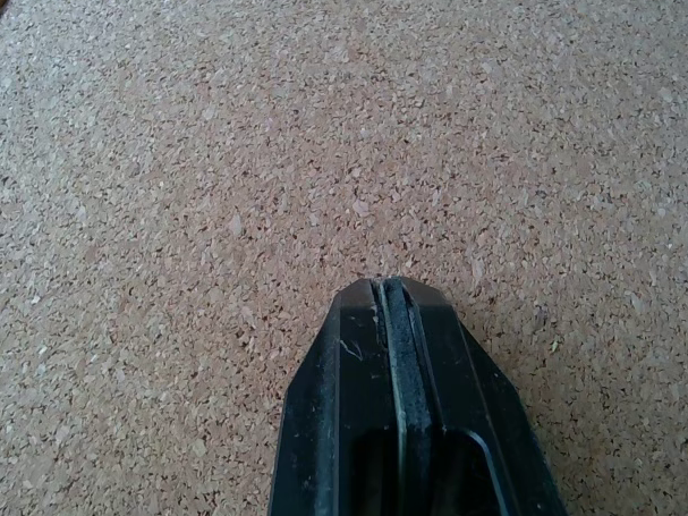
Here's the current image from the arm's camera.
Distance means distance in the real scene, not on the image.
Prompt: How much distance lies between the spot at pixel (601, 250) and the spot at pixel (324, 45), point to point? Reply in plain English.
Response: Somewhere around 9.7 centimeters.

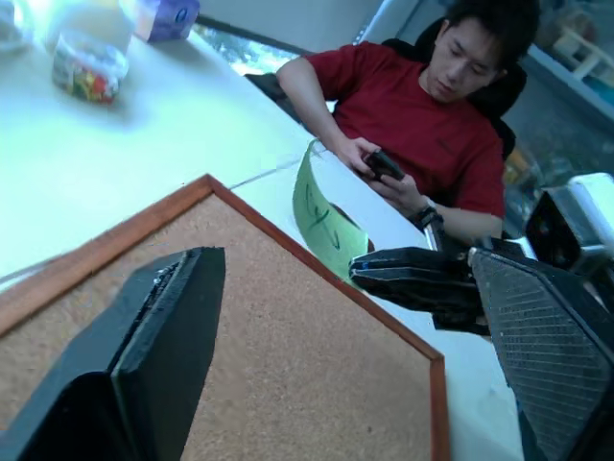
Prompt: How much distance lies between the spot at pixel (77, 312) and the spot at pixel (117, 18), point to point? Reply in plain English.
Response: Somewhere around 27.1 centimeters.

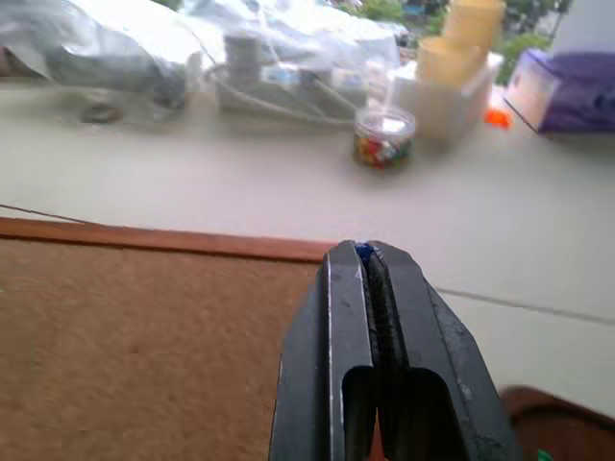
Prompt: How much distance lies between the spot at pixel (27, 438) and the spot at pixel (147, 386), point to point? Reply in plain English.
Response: Somewhere around 5.4 centimeters.

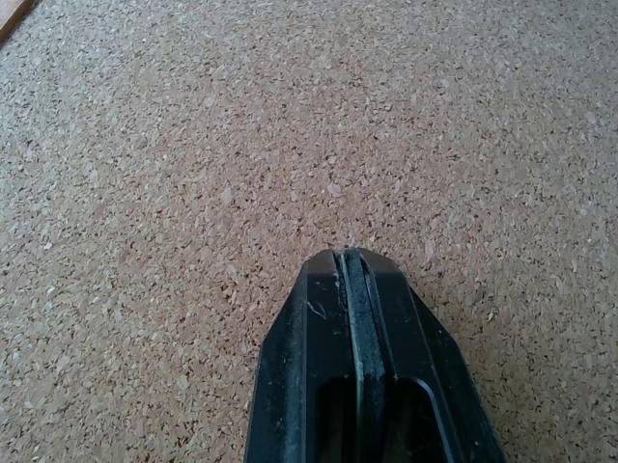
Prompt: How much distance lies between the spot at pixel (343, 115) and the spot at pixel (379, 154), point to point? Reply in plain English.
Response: Somewhere around 1.9 centimeters.

